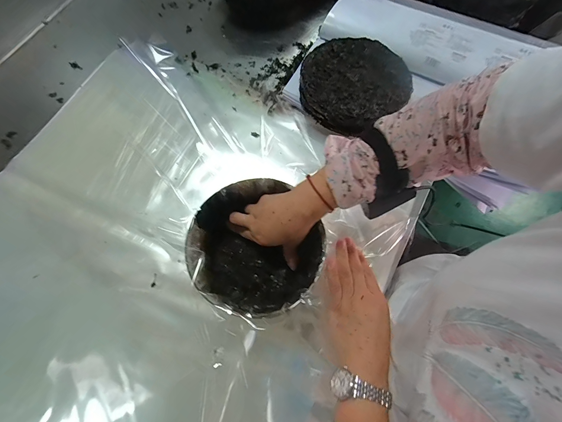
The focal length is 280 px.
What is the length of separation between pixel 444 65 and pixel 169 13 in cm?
67.1

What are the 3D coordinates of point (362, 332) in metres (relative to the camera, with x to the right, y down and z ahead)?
(0.098, 0.147, 0.344)

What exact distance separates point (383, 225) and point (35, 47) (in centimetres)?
88.8

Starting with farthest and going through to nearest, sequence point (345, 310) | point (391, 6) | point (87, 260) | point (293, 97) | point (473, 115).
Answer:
point (391, 6), point (293, 97), point (87, 260), point (345, 310), point (473, 115)

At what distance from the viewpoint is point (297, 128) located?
0.565 meters

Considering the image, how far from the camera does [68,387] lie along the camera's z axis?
43.4 centimetres

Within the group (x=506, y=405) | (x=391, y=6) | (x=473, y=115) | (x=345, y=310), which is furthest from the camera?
(x=391, y=6)

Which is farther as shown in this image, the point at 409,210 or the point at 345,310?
the point at 409,210

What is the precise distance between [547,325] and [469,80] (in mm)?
228

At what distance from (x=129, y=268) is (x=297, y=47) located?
0.602m

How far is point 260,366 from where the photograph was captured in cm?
47.7

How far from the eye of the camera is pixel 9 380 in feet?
1.426

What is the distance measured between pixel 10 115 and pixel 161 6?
440mm

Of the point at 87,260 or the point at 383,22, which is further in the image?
the point at 383,22

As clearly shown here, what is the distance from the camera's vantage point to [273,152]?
21.39 inches

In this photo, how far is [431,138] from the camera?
0.291m

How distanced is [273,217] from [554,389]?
29.1cm

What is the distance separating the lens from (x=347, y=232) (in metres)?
0.578

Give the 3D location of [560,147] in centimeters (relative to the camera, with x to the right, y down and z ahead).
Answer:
(20.0, -4.5, 20.3)

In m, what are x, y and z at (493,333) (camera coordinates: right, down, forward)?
(0.157, 0.091, 0.209)

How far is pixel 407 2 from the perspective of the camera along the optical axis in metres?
0.674

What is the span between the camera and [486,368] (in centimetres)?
20.8
